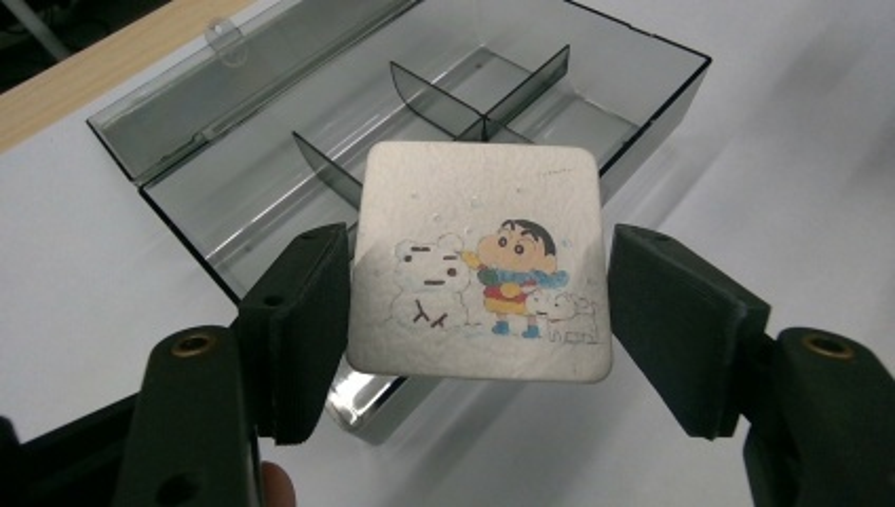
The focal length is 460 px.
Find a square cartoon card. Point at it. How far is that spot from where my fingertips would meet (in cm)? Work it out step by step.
Where the fingertips would meet: pixel (486, 284), depth ~ 11.4 cm
Square cartoon card: pixel (480, 305), depth ~ 9.1 cm
Forward = object depth - fingertip depth = 9.1 - 11.4 = -2.3 cm
Right of the fingertips ~ -0.3 cm
Down from the fingertips ~ 0.3 cm
Distance = sqrt(forward**2 + right**2 + down**2) = sqrt((-2.3)**2 + (-0.3)**2 + 0.3**2) = 2.3 cm
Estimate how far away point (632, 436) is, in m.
0.150
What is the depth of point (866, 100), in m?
0.215
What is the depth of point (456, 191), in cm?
10.1
